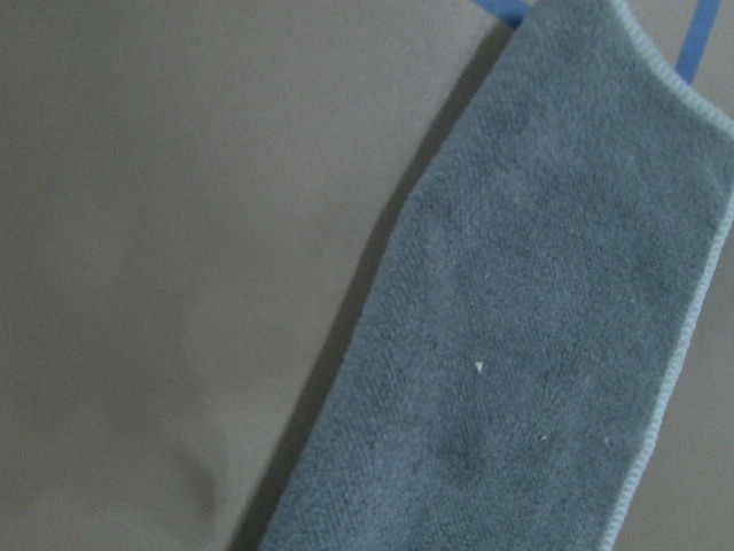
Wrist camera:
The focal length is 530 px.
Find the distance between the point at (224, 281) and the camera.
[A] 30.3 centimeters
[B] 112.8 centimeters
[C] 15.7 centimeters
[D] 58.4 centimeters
C
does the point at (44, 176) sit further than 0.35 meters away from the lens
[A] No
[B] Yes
A
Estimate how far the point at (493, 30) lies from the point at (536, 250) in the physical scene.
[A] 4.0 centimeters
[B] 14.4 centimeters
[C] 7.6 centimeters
C
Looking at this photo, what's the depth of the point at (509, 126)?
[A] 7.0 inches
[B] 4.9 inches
A
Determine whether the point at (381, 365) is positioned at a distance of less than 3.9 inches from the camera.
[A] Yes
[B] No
B
